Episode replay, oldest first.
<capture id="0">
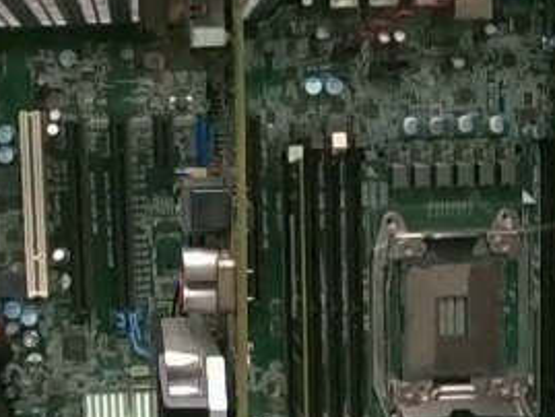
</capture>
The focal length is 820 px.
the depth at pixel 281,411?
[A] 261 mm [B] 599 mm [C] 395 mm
C
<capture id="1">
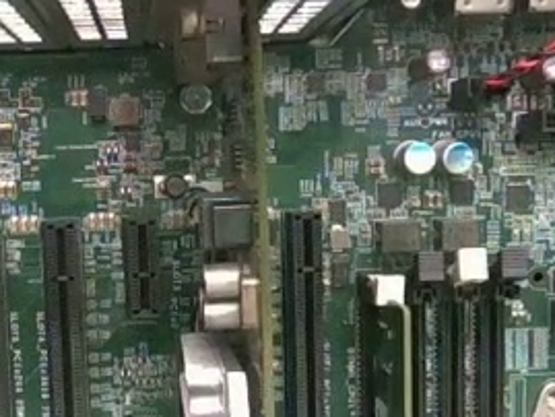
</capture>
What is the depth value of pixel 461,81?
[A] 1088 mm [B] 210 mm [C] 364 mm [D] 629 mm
B
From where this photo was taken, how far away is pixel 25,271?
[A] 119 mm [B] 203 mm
B
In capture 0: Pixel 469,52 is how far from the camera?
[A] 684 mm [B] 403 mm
B
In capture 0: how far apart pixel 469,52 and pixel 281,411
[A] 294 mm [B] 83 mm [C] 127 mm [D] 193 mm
D
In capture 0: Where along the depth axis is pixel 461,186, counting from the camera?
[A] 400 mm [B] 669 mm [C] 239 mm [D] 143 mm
A
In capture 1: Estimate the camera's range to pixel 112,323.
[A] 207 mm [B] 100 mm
A
